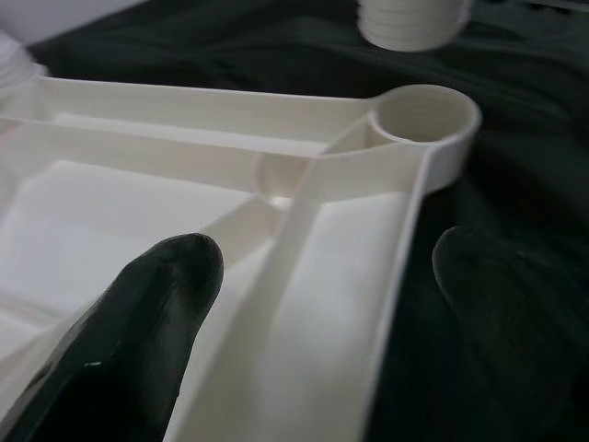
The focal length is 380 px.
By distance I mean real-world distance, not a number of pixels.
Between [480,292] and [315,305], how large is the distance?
0.098 metres

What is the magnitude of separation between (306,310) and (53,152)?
235 millimetres

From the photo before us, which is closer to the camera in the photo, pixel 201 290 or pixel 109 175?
pixel 201 290

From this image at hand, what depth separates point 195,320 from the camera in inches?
3.15

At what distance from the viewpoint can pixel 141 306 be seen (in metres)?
0.064

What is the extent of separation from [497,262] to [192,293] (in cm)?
6.3

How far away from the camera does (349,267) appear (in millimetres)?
176

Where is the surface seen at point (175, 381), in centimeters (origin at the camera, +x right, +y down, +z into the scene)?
(-2.3, 3.1, 7.1)

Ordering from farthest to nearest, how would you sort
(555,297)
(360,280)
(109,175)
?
(109,175) > (360,280) > (555,297)

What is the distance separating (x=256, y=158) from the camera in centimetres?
21.3

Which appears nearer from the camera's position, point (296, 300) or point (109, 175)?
point (296, 300)

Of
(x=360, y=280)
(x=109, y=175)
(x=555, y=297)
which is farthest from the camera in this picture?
(x=109, y=175)

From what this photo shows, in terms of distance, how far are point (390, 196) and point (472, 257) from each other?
0.114m

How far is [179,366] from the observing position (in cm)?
7.3

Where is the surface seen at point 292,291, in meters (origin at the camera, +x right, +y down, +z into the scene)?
(-0.003, 0.033, 0.176)

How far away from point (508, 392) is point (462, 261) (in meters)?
0.028

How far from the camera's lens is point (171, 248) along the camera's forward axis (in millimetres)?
84

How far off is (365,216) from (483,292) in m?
0.115

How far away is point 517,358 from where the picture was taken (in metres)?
0.070

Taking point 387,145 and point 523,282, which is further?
point 387,145

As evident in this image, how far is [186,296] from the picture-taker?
2.99 inches

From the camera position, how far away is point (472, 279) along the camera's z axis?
84 millimetres

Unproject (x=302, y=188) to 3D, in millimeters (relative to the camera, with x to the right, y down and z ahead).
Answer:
(2, -17, 195)
